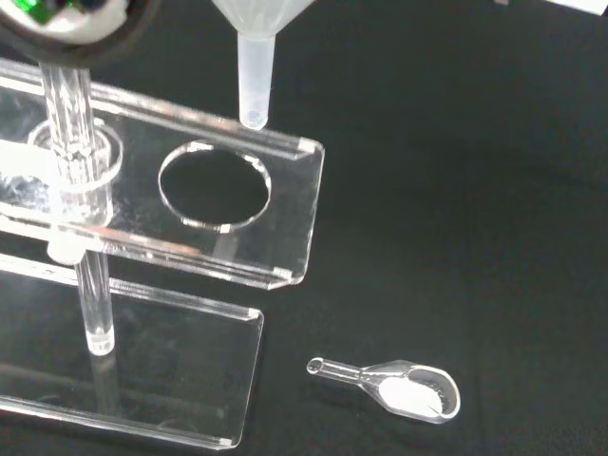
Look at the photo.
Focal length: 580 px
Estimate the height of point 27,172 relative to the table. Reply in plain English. Its height is 18.3 centimeters.
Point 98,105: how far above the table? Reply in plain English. Its height is 19.3 centimeters.
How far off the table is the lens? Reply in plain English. The camera is at 37.2 centimeters.
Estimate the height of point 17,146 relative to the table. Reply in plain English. Its height is 18.3 centimeters.
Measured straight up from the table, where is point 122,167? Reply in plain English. Its height is 18.5 centimeters.
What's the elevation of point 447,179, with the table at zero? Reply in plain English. It's 0.0 centimeters up.
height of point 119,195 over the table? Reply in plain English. It's 18.3 centimeters up.
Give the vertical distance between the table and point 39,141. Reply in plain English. It's 18.4 centimeters up.
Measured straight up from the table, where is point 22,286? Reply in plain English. Its height is 0.0 centimeters.
